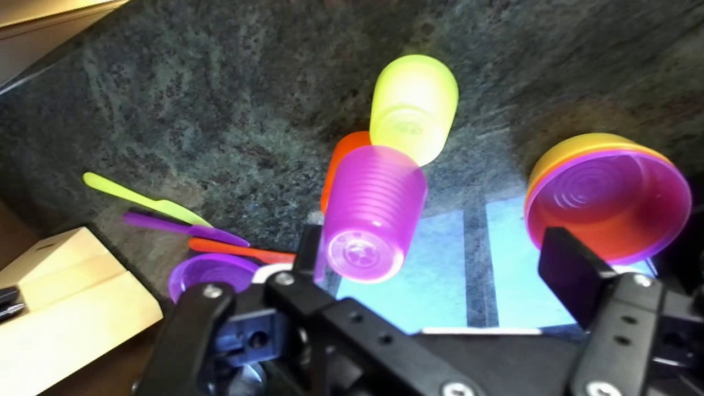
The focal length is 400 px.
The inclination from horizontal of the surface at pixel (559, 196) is 4 deg.
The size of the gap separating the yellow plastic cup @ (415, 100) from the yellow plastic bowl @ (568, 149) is 8.6 centimetres.
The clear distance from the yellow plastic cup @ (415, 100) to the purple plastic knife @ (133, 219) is 27.2 centimetres.
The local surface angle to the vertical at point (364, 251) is 88 deg.
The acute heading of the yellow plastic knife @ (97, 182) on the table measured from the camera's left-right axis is 17 deg.
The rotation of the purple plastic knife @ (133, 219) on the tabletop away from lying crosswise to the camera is 5 deg.
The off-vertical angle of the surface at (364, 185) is 10 deg.
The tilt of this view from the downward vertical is 37 deg.
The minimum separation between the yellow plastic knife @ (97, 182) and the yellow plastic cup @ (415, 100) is 29.1 centimetres.
